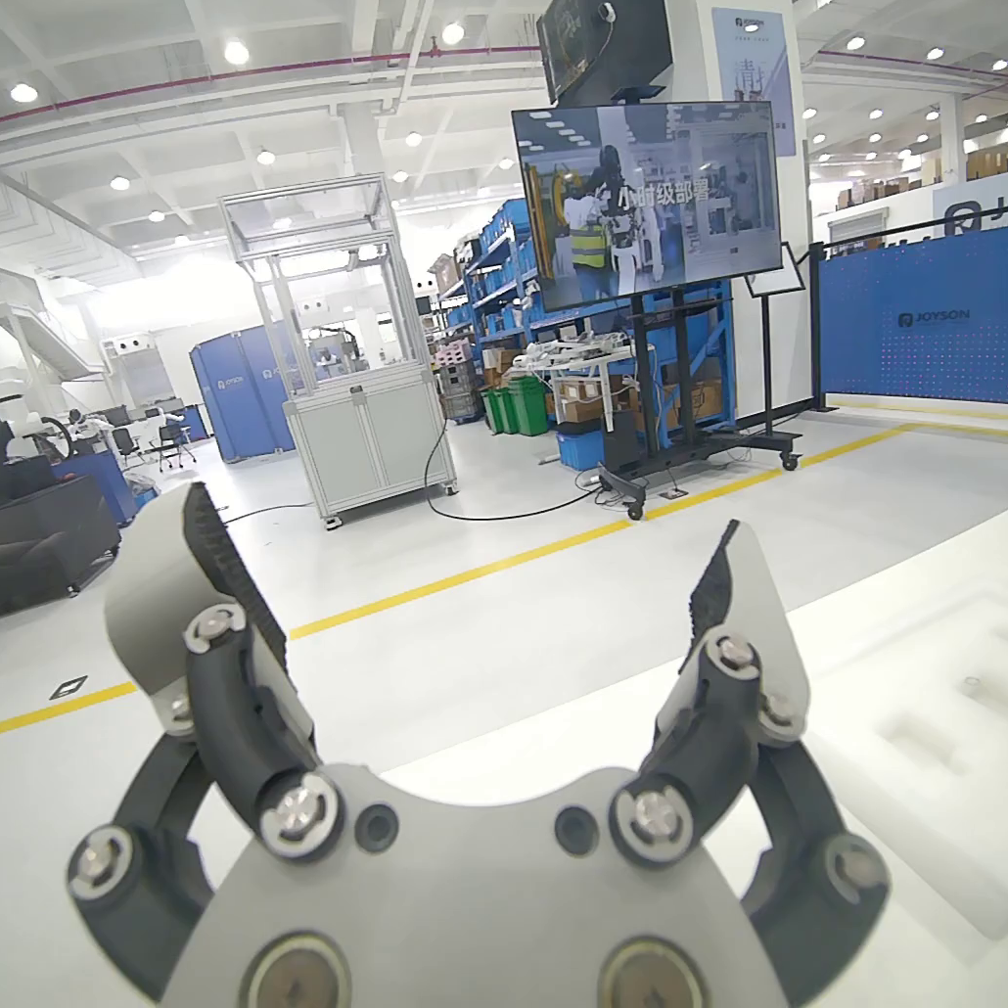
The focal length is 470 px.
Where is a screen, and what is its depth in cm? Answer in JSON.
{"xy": [657, 201], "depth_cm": 213.7}
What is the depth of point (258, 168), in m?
6.309
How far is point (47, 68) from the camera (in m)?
4.055
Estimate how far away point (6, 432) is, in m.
2.637
